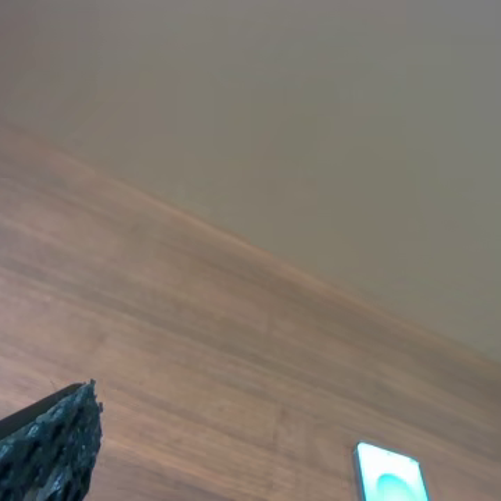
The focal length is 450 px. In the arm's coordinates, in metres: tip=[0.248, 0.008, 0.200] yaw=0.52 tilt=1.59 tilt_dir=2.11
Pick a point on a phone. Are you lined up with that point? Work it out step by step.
Phone: pixel (390, 473)
Where the gripper would land if it went straight down: below the picture
Error right in the picture ~ 0.186 m
Error up in the picture ~ 0.206 m
Picture right, in the arm's axes = (cos(yaw), sin(yaw)) = (cos(0.52), sin(0.52)) = (0.868, 0.497)
Picture up, in the arm's axes = (-sin(yaw), cos(yaw)) = (-0.497, 0.868)
Move = error right * picture right + error up * picture up = 0.186 * (0.868, 0.497) + 0.206 * (-0.497, 0.868) = (0.059, 0.271) m
Target = tip + move = (0.248, 0.008) + (0.059, 0.271) = (0.307, 0.279) m
Distance to move = sqrt(0.059**2 + 0.271**2) = 0.277 m
Lined up (within 0.02 m)? 0.277 >= 0.02, so no
